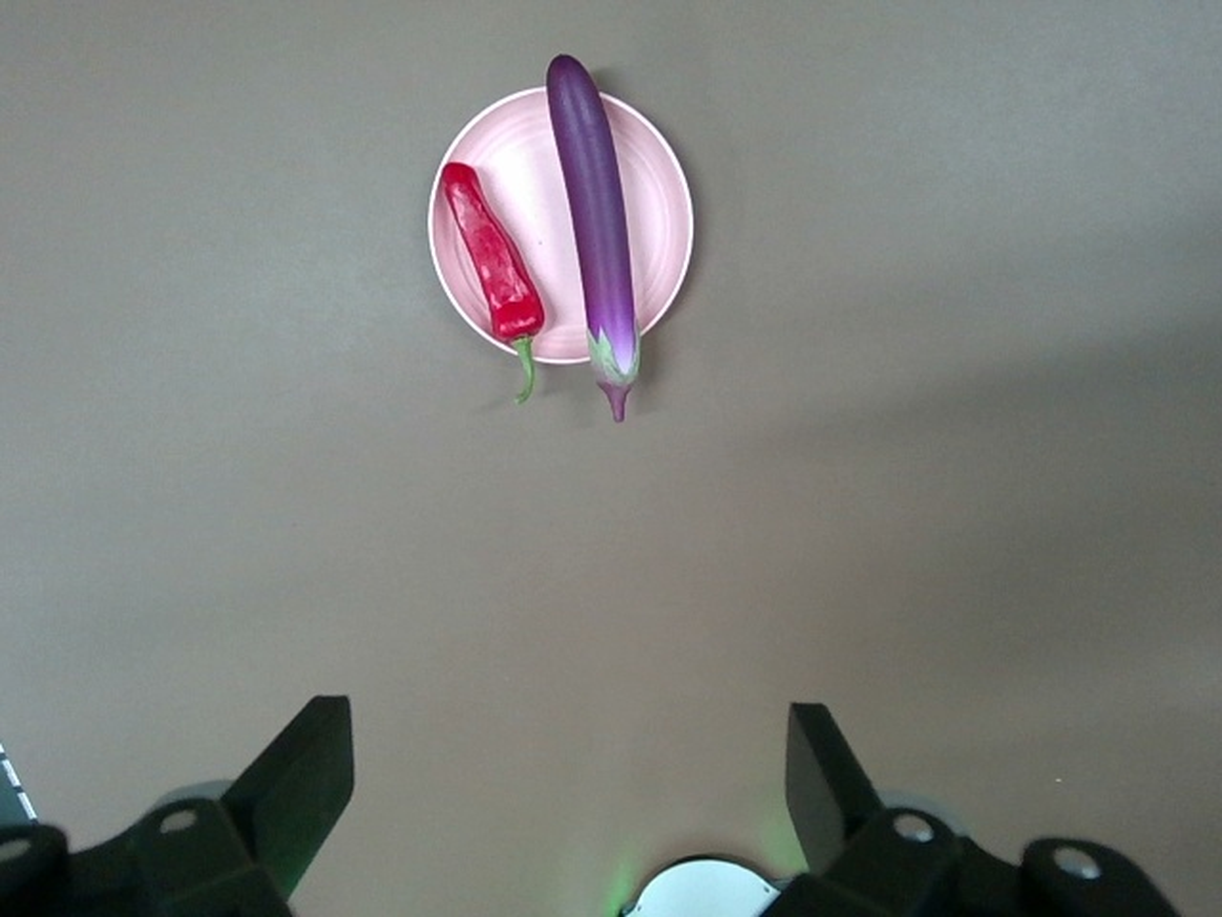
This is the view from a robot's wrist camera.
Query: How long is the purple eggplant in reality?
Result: 22.8 cm
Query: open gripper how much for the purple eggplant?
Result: 3.8 cm
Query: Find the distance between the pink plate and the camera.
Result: 55.4 cm
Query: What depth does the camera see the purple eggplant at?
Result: 48.9 cm
